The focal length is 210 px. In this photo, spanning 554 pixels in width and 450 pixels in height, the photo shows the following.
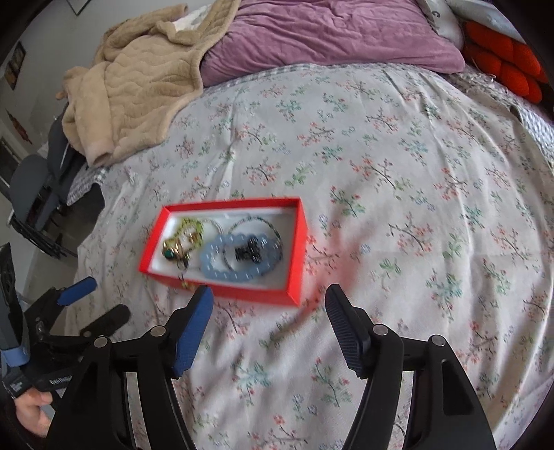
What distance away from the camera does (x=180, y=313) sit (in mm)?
87

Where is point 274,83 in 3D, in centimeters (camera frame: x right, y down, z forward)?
(0.7, -31.9, 36.8)

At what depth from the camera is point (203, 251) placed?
215mm

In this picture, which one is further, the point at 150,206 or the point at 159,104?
the point at 159,104

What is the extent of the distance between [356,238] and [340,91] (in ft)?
0.913

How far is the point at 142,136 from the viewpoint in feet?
1.449

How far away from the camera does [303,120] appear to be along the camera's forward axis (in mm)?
319

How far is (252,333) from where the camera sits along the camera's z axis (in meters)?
0.202

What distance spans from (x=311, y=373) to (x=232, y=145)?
14.02 inches

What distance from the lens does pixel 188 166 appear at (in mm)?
376

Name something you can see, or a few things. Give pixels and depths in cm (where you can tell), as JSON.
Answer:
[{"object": "purple pillow", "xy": [329, 34]}, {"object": "beige blanket", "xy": [138, 86], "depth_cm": 50.0}]

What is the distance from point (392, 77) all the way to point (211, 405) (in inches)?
23.45

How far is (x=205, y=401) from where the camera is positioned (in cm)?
16.8

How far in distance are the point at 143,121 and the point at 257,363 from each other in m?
0.706

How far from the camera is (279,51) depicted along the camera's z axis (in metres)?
0.416

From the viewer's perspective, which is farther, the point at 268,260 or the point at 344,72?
the point at 344,72

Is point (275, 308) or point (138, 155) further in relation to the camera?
point (138, 155)

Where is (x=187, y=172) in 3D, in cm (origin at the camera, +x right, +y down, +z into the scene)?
(-15.4, -11.4, 36.0)
